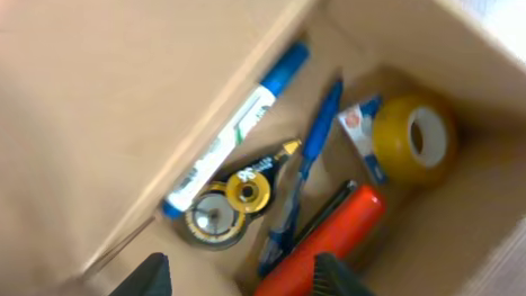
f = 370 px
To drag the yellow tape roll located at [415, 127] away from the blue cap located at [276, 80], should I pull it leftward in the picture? no
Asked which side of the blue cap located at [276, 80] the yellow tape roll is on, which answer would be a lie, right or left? left
